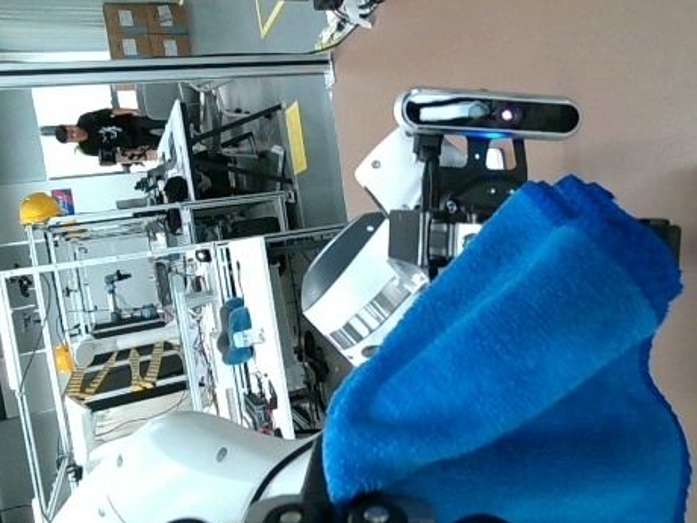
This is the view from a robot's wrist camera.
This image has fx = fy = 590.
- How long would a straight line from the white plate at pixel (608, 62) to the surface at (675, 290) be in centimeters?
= No white plate in view.
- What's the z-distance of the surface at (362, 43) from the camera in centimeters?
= 115.2
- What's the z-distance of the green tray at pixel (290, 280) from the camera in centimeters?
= Green tray not found.
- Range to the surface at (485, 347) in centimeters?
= 14.4
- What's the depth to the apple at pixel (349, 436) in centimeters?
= Apple not visible.
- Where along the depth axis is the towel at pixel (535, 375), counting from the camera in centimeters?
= 14.2
